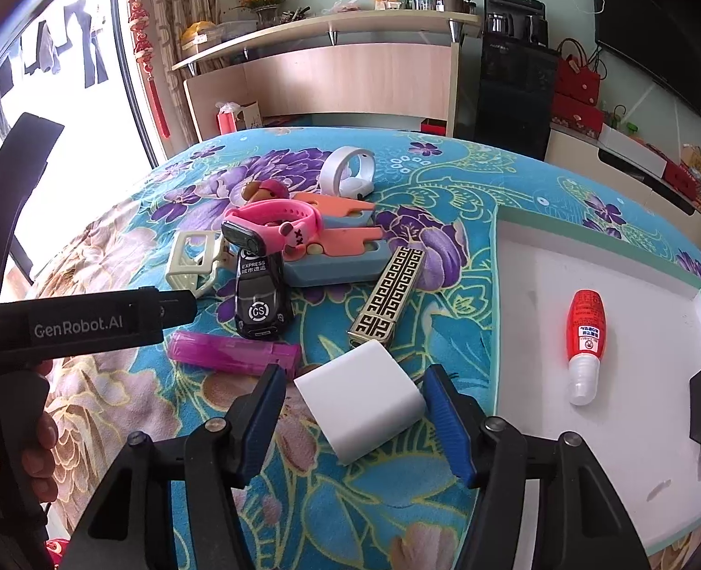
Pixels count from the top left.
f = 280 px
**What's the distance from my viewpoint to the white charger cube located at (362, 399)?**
Somewhere near 0.105 m.

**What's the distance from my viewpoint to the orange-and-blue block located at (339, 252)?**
Somewhere near 0.174 m.

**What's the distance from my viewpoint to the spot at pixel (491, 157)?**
Somewhere near 0.308 m.

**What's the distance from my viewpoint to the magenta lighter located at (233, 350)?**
Somewhere near 0.140 m.

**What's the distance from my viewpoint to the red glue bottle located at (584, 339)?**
Somewhere near 0.114 m.

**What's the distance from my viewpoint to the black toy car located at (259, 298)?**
Somewhere near 0.153 m.

